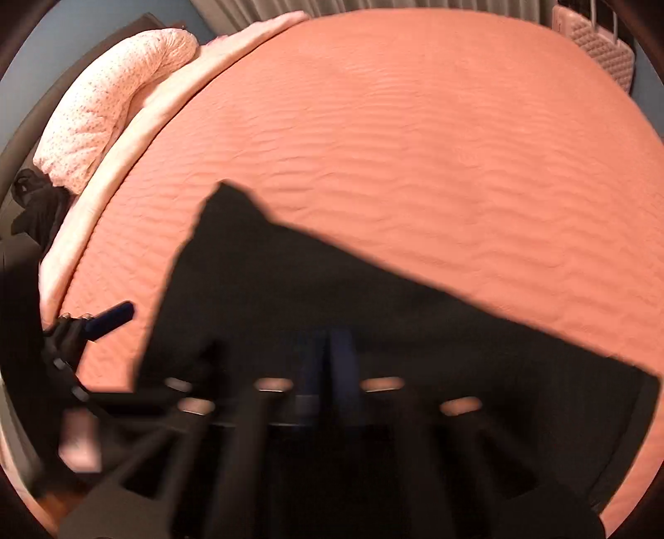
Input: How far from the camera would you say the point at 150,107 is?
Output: 24.3in
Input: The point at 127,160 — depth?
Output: 18.1in
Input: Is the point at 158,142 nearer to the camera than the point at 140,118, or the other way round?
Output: the point at 158,142
